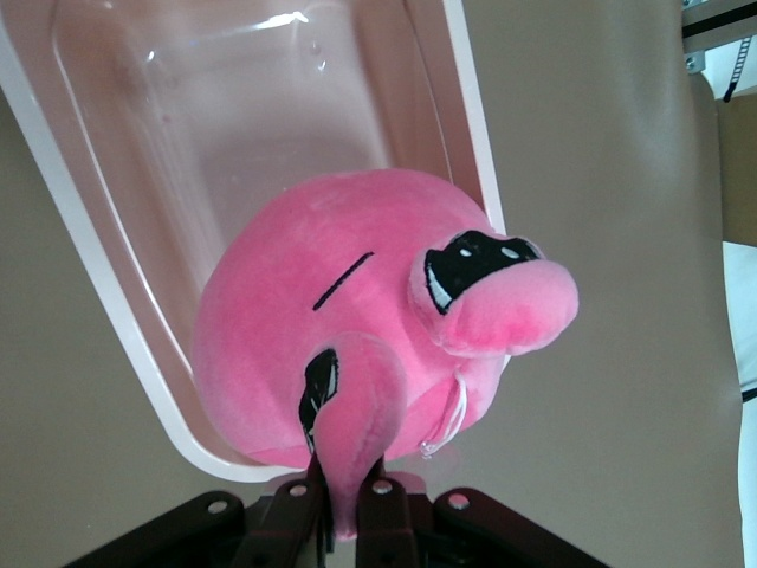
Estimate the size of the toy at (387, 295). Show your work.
Real size ~ 15.7 cm
Opposite edges: (242, 451), (474, 203)
Apparent size = sqrt((474 - 242)**2 + (451 - 203)**2) = 340 px
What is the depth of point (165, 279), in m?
0.32
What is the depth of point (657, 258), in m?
0.51
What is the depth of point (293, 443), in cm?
19.0
